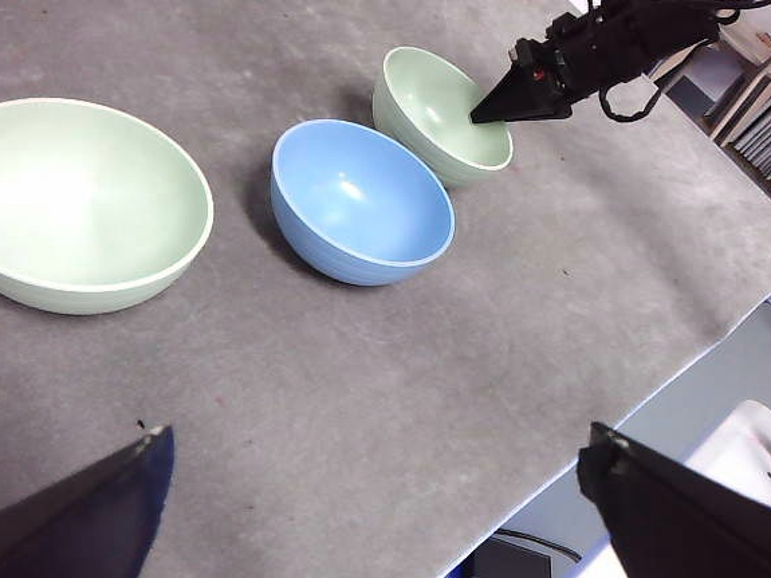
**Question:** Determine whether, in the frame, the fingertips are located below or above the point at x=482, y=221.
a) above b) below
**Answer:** b

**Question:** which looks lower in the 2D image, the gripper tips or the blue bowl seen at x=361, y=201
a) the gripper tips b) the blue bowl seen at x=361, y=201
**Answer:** a

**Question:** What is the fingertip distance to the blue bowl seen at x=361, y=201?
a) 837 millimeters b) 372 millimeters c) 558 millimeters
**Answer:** b

